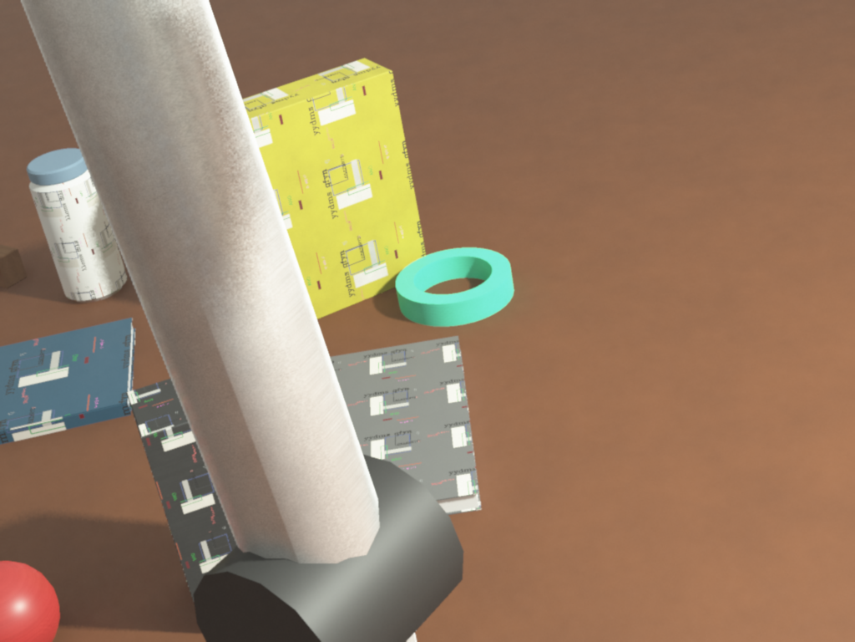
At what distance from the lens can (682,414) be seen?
3.599 ft

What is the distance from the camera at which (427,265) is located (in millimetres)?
1343

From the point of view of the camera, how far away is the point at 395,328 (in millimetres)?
1293

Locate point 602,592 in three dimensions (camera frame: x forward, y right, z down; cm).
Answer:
(93.2, 11.8, 18.3)

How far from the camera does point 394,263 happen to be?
1353 millimetres

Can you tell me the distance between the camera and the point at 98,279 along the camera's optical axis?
1.433 m

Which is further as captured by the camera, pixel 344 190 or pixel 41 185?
pixel 41 185

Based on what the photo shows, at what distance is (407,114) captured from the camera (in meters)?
1.774

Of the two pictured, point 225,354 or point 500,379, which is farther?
point 500,379

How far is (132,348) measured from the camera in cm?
134.3

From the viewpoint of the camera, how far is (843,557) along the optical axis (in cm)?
92.3

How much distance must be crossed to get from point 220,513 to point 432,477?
0.190 metres

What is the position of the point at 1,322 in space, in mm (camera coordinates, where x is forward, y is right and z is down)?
(1442, -444, 1)

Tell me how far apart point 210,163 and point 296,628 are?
233mm

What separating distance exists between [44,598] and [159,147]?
456 mm

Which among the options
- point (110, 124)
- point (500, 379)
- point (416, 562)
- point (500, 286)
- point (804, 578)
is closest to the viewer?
point (110, 124)

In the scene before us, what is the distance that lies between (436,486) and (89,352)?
1.459 feet
